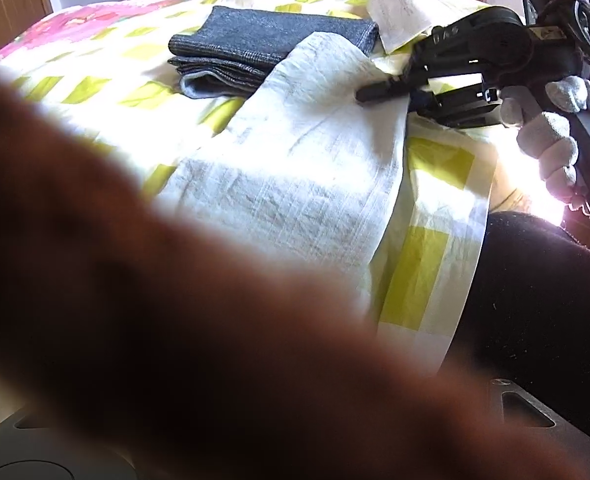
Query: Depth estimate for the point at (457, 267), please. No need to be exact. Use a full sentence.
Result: Relative to the camera, the point at (457, 267) sits at a depth of 18 cm.
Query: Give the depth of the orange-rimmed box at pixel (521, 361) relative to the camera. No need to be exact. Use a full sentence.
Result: I'd need a view that shows the orange-rimmed box, and this one doesn't.
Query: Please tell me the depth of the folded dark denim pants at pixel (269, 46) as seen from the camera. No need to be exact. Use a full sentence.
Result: Relative to the camera, the folded dark denim pants at pixel (269, 46) sit at a depth of 35 cm.
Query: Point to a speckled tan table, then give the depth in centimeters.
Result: I don't see the speckled tan table anywhere in the frame.
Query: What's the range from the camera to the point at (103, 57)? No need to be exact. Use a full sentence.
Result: Relative to the camera, the point at (103, 57) sits at a depth of 44 cm.
